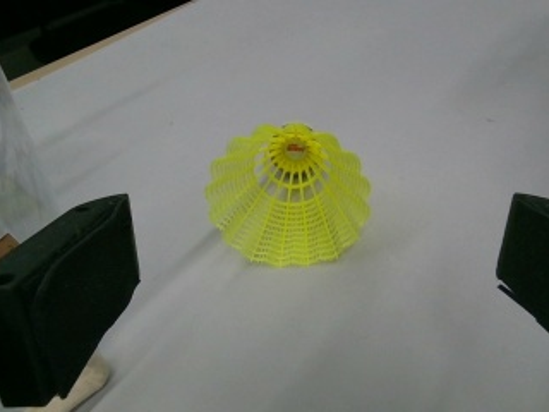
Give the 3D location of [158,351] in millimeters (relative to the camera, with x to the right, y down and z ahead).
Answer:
(-44, 56, 145)

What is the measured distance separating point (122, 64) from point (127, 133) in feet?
0.424

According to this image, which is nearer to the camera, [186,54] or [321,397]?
[321,397]

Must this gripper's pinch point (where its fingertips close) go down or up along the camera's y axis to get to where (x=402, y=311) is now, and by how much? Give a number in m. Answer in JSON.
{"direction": "down", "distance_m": 0.038}

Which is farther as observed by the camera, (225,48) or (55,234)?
(225,48)

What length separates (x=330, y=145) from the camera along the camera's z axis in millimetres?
143

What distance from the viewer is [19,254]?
6.7cm

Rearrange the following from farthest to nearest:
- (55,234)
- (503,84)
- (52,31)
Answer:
(52,31)
(503,84)
(55,234)

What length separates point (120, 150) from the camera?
25.2 centimetres

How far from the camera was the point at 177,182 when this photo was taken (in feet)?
0.715

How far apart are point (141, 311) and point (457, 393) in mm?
124

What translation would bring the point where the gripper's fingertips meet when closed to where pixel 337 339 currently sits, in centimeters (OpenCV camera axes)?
(0.8, 4.7, 2.6)

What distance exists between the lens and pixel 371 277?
153 mm

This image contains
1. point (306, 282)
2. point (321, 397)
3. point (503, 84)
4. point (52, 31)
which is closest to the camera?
point (321, 397)

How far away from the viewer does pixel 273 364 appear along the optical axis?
0.134 meters

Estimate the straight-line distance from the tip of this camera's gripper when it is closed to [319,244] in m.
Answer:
0.058

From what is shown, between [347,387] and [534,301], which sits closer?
[534,301]

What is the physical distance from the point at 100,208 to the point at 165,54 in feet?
1.051

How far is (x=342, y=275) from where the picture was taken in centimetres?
15.6

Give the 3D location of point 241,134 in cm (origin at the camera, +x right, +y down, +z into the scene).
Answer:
(-2.1, -4.6, 24.3)

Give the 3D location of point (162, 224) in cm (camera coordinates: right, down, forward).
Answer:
(-5.8, 0.9, 19.5)

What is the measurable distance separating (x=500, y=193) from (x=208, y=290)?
0.473ft

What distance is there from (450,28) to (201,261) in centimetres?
29.2

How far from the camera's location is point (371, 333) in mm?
136

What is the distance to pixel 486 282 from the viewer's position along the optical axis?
0.143 meters

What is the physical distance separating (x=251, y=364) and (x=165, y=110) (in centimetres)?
20.7

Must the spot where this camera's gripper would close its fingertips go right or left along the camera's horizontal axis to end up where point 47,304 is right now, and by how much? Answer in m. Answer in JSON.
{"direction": "left", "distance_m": 0.053}
